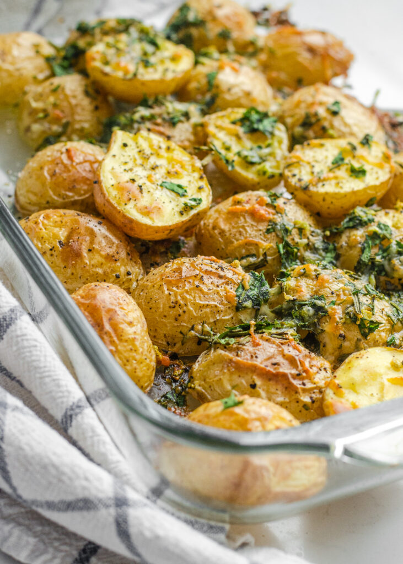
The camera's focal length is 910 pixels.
Question: narrower than 10 millimetres, the roasted potato at x=242, y=467? Format: JSON
Answer: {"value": false}

Question: What's larger, the chopped parsley at x=257, y=121 or the roasted potato at x=242, y=467? Format: JSON
Answer: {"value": "roasted potato"}

Question: quick check: the roasted potato at x=242, y=467 or the chopped parsley at x=257, y=121 closer to cam? Format: JSON
Answer: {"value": "roasted potato"}

